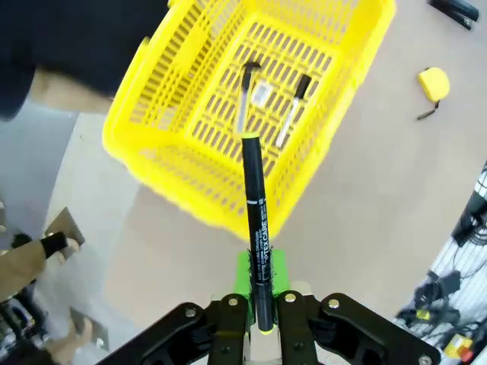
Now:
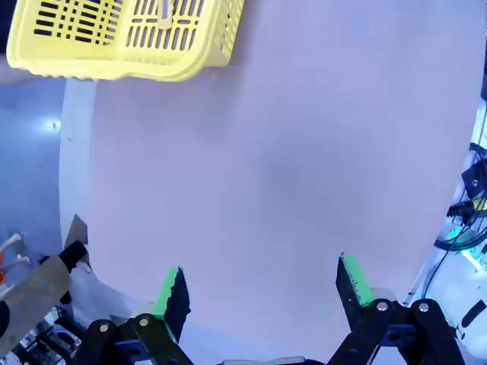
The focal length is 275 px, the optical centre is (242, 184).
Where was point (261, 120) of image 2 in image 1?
[280, 233]
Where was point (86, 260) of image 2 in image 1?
[64, 252]
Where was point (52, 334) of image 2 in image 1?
[8, 306]
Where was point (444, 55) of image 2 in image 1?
[426, 217]
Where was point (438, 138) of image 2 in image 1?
[399, 274]
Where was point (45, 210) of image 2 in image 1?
[36, 191]
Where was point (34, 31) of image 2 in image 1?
[129, 119]
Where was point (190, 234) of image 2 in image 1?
[200, 293]
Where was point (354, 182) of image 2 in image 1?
[330, 290]
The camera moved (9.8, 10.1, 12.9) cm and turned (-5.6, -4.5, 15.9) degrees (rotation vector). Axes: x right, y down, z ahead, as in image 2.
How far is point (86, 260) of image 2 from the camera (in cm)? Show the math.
Match in image 1: (64, 252)
Lens distortion: too large to triangulate
Depth by eye ≈ 165.9 cm
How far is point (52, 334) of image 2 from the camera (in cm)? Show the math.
Match in image 1: (8, 306)
Lens distortion: too large to triangulate
Depth by eye ≈ 180.8 cm
